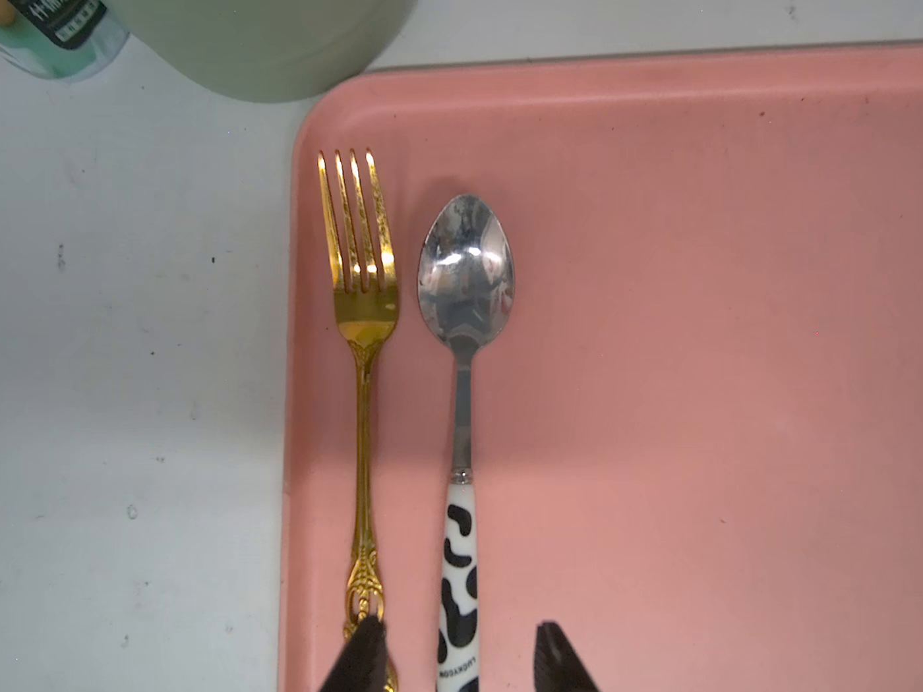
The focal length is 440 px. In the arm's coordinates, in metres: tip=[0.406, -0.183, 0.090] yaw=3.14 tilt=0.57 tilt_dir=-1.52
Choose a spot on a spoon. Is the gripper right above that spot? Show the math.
Spoon: pixel (464, 267)
Spot straight below the gripper: (469, 553)
Gap right in the image ≈ -0.002 m
Gap up in the image ≈ 0.098 m
Image right, in the arm's axes = (cos(yaw), sin(yaw)) = (cos(3.14), sin(3.14)) = (-1.000, 0.002)
Image up, in the arm's axes = (-sin(yaw), cos(yaw)) = (-0.002, -1.000)
Move = gap right × image right + gap up × image up = -0.002 × (-1.000, 0.002) + 0.098 × (-0.002, -1.000) = (0.002, -0.098) m
Target = tip + move = (0.406, -0.183) + (0.002, -0.098) = (0.408, -0.281) m
Distance to move = √(0.002² + (-0.098)²) = 0.098 m
Lined up (within 0.02 m)? 0.098 ≥ 0.02, so no
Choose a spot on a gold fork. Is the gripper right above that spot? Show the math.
Gold fork: pixel (367, 294)
Spot straight below the gripper: (469, 553)
Gap right in the image ≈ -0.041 m
Gap up in the image ≈ 0.093 m
Image right, in the arm's axes = (cos(yaw), sin(yaw)) = (cos(3.14), sin(3.14)) = (-1.000, 0.002)
Image up, in the arm's axes = (-sin(yaw), cos(yaw)) = (-0.002, -1.000)
Move = gap right × image right + gap up × image up = -0.041 × (-1.000, 0.002) + 0.093 × (-0.002, -1.000) = (0.041, -0.093) m
Target = tip + move = (0.406, -0.183) + (0.041, -0.093) = (0.447, -0.276) m
Distance to move = √(0.041² + (-0.093)²) = 0.102 m
Lined up (within 0.02 m)? 0.102 ≥ 0.02, so no
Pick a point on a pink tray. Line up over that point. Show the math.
Pink tray: pixel (789, 377)
Spot straight below the gripper: (469, 553)
Gap right in the image ≈ 0.124 m
Gap up in the image ≈ 0.060 m
Image right, in the arm's axes = (cos(yaw), sin(yaw)) = (cos(3.14), sin(3.14)) = (-1.000, 0.002)
Image up, in the arm's axes = (-sin(yaw), cos(yaw)) = (-0.002, -1.000)
Move = gap right × image right + gap up × image up = 0.124 × (-1.000, 0.002) + 0.060 × (-0.002, -1.000) = (-0.124, -0.060) m
Target = tip + move = (0.406, -0.183) + (-0.124, -0.060) = (0.282, -0.243) m
Distance to move = √((-0.124)² + (-0.060)²) = 0.138 m
Lined up to begin with (within 0.02 m)? 0.138 ≥ 0.02, so no
